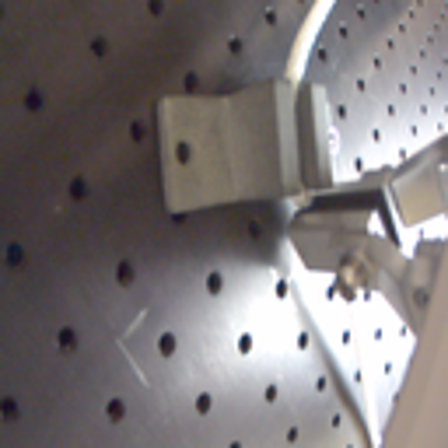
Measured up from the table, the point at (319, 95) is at three centimetres.
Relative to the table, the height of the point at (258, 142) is two centimetres.
